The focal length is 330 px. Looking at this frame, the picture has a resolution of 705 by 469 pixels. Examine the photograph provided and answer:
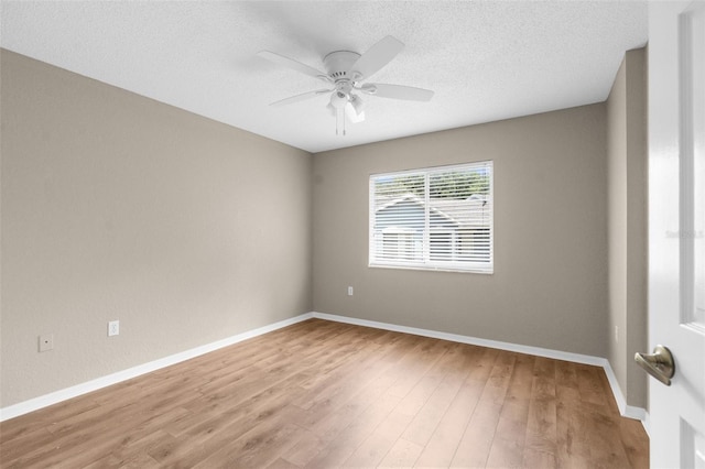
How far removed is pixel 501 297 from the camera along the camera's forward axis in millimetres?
3662

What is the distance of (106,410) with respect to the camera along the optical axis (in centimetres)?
238

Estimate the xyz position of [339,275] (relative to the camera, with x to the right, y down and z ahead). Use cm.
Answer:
(-19, 61, 487)

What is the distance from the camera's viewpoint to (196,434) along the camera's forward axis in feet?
6.82

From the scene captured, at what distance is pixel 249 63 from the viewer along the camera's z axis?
2.46m

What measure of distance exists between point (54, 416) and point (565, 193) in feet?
15.3

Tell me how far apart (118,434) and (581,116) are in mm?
4613

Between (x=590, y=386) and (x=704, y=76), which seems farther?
(x=590, y=386)

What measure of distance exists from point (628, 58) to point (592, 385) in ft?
8.27

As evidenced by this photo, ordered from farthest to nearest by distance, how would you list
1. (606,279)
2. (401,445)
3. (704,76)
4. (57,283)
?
1. (606,279)
2. (57,283)
3. (401,445)
4. (704,76)

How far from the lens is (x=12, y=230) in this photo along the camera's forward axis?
229 cm

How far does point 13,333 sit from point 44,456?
937 millimetres

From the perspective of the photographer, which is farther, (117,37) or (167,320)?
(167,320)

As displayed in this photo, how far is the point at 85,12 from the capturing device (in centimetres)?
192

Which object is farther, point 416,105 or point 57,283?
point 416,105

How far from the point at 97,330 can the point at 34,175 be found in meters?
1.29

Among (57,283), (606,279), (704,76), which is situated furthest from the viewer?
(606,279)

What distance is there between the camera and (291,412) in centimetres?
233

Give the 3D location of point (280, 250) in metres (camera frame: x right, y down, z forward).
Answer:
(-1.00, 0.22, 4.56)

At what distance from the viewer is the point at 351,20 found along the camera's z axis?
1963 millimetres

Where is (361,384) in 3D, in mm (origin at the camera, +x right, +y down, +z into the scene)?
(79, 1270, 2783)

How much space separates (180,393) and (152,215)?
162 cm

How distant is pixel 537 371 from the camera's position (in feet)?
9.93
